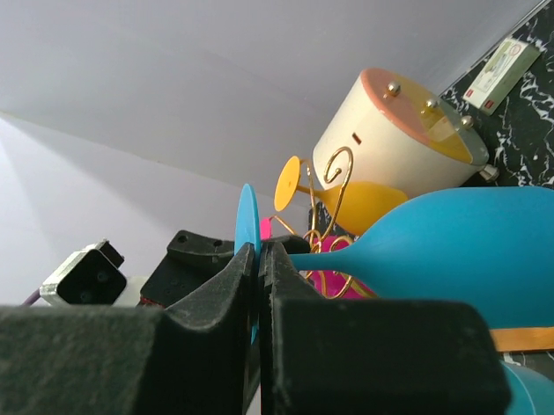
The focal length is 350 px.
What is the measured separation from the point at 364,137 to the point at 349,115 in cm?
5.8

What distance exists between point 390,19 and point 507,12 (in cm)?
20.1

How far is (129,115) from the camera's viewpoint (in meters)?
0.899

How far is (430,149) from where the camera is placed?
1.545ft

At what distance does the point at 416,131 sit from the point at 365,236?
350 mm

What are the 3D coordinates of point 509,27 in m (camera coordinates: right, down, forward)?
(0.422, -0.327, 0.622)

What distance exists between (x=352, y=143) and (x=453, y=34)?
0.351 metres

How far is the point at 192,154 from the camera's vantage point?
3.334 ft

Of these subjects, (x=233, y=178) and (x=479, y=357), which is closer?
(x=479, y=357)

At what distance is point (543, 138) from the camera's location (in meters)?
0.504

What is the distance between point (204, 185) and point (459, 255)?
980mm

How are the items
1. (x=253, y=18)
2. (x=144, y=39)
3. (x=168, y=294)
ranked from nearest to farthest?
(x=168, y=294)
(x=253, y=18)
(x=144, y=39)

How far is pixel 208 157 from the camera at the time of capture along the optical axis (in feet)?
3.361

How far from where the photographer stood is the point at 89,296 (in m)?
0.240

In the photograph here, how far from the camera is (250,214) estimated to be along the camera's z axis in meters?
0.166

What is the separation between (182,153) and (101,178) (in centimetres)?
23.0

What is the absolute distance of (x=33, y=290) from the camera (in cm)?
77.6

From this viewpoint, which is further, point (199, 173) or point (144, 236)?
point (199, 173)

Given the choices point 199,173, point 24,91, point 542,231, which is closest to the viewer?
point 542,231

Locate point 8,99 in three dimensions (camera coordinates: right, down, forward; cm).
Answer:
(-68.0, -27.3, 87.3)

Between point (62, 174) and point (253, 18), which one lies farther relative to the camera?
point (62, 174)

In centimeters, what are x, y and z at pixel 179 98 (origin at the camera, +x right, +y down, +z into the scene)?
(-23.8, -26.7, 84.5)

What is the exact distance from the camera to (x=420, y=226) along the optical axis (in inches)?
6.54
